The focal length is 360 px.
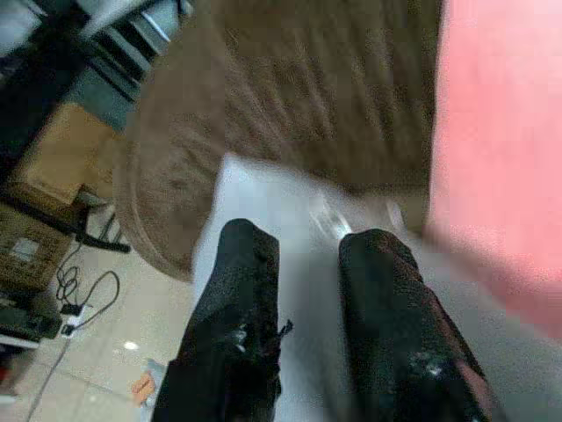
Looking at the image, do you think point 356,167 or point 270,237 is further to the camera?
point 356,167

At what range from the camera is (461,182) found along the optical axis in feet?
0.762

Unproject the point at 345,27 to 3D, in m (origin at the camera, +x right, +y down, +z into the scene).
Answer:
(0.073, -0.204, 0.404)

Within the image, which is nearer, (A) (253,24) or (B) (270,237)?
(B) (270,237)

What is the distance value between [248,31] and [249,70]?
4.7 centimetres

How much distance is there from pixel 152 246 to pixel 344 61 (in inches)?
14.91

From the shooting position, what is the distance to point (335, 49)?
420 mm

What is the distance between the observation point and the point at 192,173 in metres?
0.529

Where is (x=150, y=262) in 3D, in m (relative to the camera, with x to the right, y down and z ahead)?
(-0.206, 0.087, 0.559)

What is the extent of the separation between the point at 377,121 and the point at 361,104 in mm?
31

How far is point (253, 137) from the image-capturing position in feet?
1.702

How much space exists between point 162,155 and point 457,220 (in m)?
0.414

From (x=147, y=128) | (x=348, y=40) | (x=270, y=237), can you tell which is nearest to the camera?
(x=270, y=237)

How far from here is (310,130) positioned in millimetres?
496

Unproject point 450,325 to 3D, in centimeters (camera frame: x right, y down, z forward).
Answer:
(3.0, 2.1, 6.3)

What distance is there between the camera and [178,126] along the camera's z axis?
20.07 inches

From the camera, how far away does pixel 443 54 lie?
0.738ft

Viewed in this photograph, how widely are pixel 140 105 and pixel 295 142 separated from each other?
0.769 ft

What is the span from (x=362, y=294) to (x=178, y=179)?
490 millimetres

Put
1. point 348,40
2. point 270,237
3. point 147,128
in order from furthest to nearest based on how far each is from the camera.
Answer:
1. point 147,128
2. point 348,40
3. point 270,237

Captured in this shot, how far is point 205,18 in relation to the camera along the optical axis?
47.4 cm

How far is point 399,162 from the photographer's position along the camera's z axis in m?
0.491

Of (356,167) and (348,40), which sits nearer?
(348,40)
